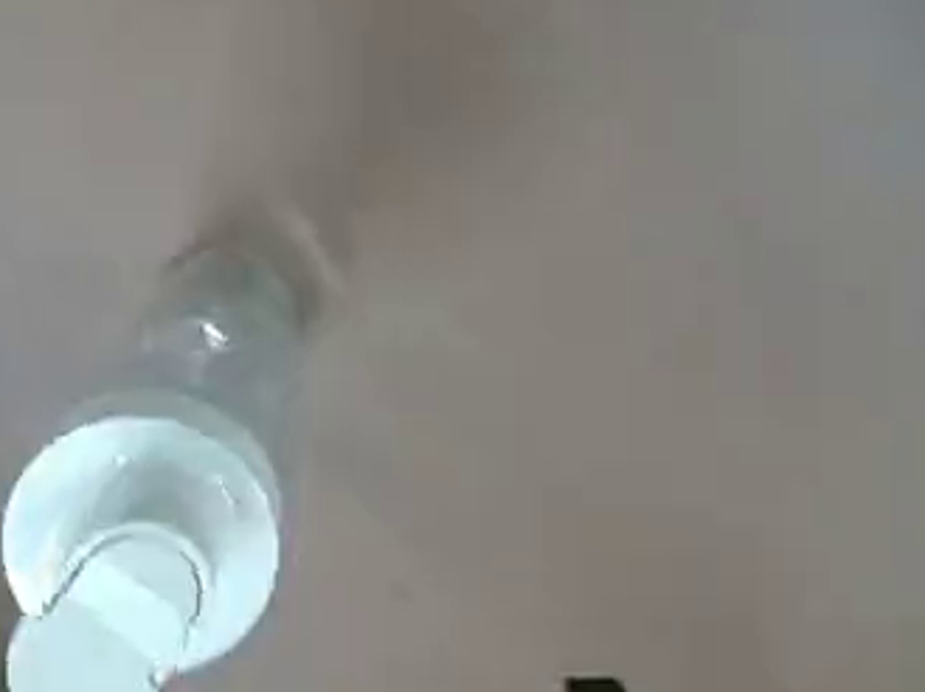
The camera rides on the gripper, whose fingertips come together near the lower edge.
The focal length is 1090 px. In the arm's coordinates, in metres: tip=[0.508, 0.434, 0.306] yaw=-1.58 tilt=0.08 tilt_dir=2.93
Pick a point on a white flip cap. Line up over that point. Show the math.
White flip cap: pixel (91, 665)
Going straight down, the gripper lands at: (309, 295)
Gap right in the image ≈ -0.035 m
Gap up in the image ≈ -0.022 m
Image right, in the arm's axes = (cos(yaw), sin(yaw)) = (cos(-1.58), sin(-1.58)) = (-0.009, -1.000)
Image up, in the arm's axes = (-sin(yaw), cos(yaw)) = (1.000, -0.009)
Move = gap right × image right + gap up × image up = -0.035 × (-0.009, -1.000) + (-0.022) × (1.000, -0.009) = (-0.022, 0.035) m
New position = tip + move = (0.508, 0.434) + (-0.022, 0.035) = (0.486, 0.469) m
Distance to move = √((-0.022)² + 0.035²) = 0.041 m
Lined up to begin with (within 0.02 m)? 0.041 ≥ 0.02, so no
